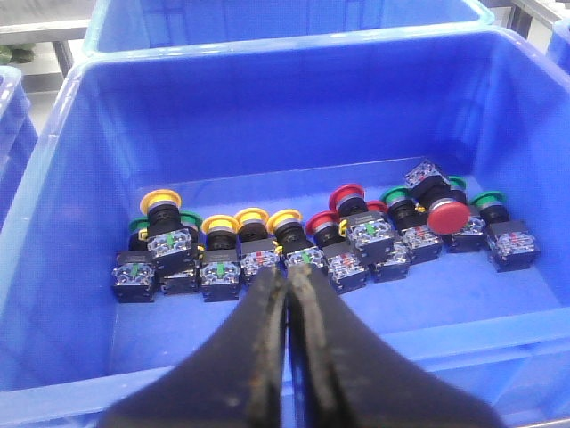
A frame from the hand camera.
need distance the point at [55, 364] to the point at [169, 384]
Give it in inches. 10.3 inches
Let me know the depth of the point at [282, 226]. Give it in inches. 17.0 inches
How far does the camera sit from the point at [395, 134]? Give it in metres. 0.513 metres
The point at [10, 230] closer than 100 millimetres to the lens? No
